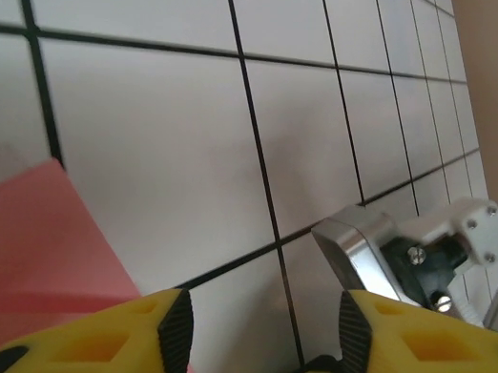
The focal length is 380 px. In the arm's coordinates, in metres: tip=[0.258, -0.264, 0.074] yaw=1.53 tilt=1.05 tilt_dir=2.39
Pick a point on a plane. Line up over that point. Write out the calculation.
Plane: at (23, 243)
Where the gripper would land: (130, 293)
Offset right in the picture ≈ -0.038 m
Offset up in the picture ≈ 0.015 m
Picture right, in the arm's axes = (cos(yaw), sin(yaw)) = (cos(1.53), sin(1.53)) = (0.041, 0.999)
Picture up, in the arm's axes = (-sin(yaw), cos(yaw)) = (-0.999, 0.041)
Move = offset right × picture right + offset up × picture up = -0.038 × (0.041, 0.999) + 0.015 × (-0.999, 0.041) = (-0.017, -0.037) m
Goal = tip + move = (0.258, -0.264) + (-0.017, -0.037) = (0.241, -0.301) m
Length of the move = √((-0.017)² + (-0.037)²) = 0.041 m
Lined up already (within 0.02 m)? 0.041 ≥ 0.02, so no
